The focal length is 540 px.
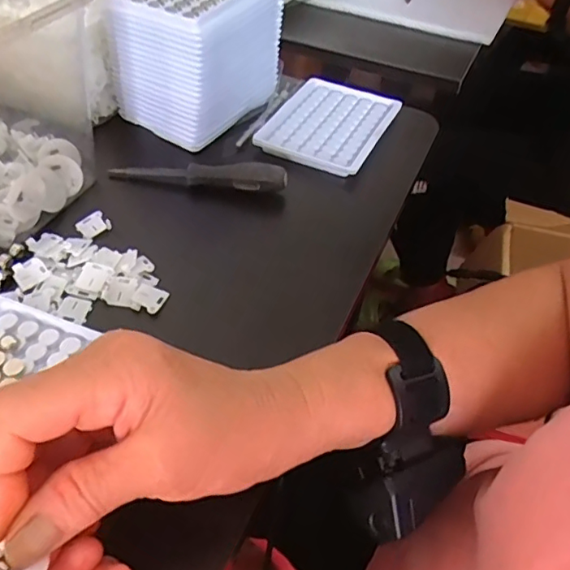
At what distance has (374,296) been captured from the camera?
1.35 m

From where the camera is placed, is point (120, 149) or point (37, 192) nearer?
point (37, 192)

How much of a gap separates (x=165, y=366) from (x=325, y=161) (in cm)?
29.3

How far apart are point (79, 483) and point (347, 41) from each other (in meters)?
0.61

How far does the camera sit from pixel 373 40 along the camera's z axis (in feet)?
2.20

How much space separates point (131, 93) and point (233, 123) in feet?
0.30

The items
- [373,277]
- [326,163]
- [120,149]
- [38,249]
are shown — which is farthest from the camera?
[373,277]

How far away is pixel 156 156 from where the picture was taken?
0.49 m

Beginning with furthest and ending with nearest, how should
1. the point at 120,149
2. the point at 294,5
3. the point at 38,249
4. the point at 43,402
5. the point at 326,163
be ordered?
1. the point at 294,5
2. the point at 120,149
3. the point at 326,163
4. the point at 38,249
5. the point at 43,402

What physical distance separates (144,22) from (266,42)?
0.437 feet

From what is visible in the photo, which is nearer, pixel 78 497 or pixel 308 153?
pixel 78 497

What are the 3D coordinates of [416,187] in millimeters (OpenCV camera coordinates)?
(213, -159, 876)

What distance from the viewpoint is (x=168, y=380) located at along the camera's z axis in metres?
0.20

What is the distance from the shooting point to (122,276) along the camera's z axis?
364mm

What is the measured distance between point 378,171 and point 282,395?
0.28 m

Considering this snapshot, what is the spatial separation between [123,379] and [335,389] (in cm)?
9.9

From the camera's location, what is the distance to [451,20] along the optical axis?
0.72 metres

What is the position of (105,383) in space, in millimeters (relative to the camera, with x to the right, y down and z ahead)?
(-65, 36, 197)

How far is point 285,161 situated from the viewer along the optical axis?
1.544 feet

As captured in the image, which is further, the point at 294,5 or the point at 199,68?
the point at 294,5

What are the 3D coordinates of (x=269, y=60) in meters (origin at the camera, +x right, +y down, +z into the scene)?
(-0.015, -0.213, 0.512)

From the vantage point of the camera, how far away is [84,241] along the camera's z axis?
38.8 cm

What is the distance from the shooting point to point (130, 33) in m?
0.42
